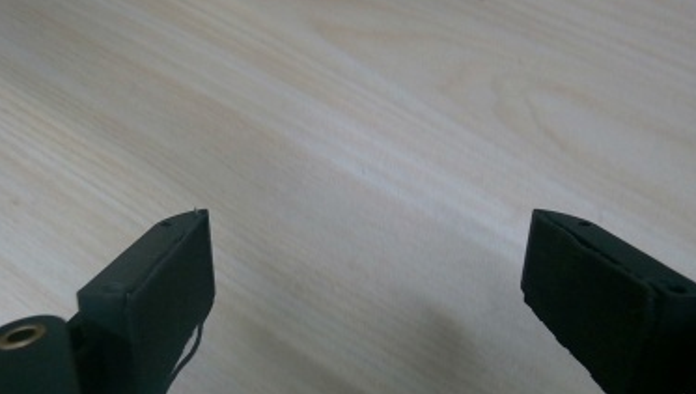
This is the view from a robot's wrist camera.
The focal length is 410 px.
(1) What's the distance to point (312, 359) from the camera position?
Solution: about 11cm
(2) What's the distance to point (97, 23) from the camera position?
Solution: about 16cm
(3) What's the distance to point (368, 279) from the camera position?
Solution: about 12cm
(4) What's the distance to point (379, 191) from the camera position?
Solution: about 14cm
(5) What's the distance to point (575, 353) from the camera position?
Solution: about 8cm
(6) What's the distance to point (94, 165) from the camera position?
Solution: about 13cm
